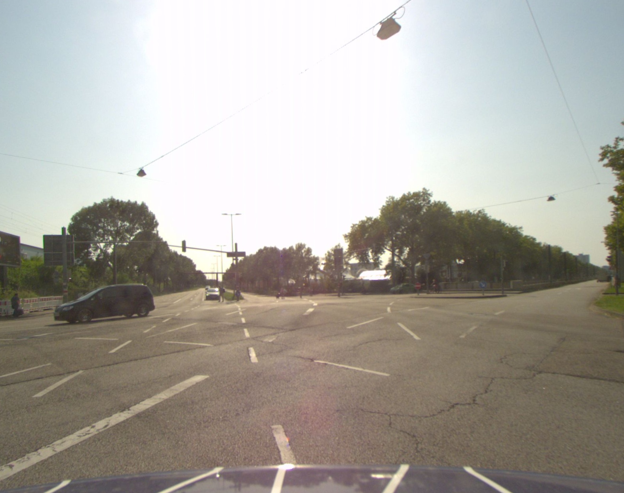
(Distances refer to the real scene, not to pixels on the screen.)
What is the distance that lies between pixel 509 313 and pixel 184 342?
1357cm

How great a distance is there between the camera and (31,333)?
40.5 ft

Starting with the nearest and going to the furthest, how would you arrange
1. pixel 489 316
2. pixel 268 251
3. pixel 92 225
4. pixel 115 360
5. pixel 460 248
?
pixel 115 360
pixel 489 316
pixel 92 225
pixel 268 251
pixel 460 248

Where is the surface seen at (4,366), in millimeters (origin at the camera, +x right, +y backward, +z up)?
(-6392, -6750, -2464)

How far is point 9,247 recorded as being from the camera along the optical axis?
1124 inches

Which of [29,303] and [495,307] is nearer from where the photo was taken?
[495,307]

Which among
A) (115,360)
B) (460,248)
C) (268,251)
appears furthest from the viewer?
(460,248)

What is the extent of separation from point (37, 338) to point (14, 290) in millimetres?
25003

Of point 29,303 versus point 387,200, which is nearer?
point 29,303

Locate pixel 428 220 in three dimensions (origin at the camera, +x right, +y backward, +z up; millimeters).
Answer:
(18252, -60085, 3913)

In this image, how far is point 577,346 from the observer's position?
8.85 metres

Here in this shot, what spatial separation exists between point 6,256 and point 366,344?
3298 centimetres

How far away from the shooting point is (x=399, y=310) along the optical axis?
16.9 meters

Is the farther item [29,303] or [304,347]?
[29,303]

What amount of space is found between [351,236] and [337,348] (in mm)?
54558

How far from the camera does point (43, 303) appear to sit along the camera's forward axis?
25684 millimetres

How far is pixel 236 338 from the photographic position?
9.57 m

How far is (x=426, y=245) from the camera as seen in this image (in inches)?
2327

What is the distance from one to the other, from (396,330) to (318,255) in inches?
2363

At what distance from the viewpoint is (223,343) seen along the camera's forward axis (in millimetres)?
8960

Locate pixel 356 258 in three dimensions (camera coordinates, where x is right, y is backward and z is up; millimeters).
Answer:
(7542, -64467, -2292)

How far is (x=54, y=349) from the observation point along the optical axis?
8.49 metres

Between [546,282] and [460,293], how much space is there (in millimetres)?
28238
